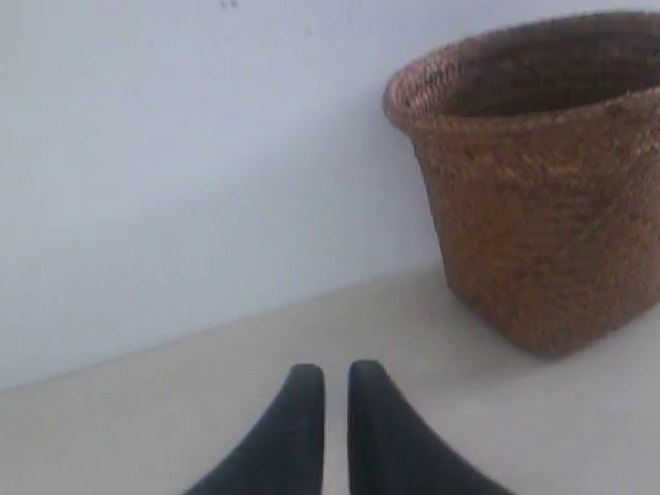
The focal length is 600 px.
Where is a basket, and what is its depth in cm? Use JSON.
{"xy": [559, 184], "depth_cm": 44.2}
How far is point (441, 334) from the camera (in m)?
0.602
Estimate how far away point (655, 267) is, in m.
0.523
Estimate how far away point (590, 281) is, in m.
0.499
